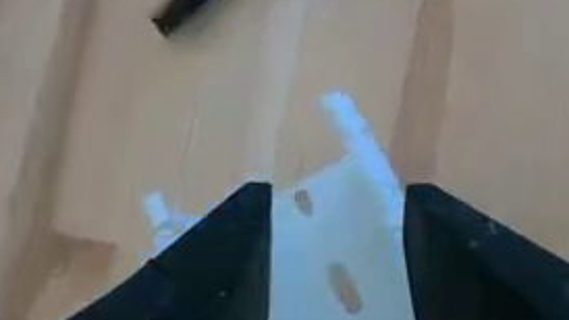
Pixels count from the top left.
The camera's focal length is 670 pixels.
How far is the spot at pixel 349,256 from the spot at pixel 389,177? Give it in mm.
24 mm

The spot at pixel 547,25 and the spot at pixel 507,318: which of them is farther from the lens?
the spot at pixel 547,25

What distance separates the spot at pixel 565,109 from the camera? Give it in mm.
176 mm

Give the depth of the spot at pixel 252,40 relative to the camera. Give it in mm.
207 mm

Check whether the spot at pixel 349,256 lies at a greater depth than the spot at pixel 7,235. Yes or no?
no

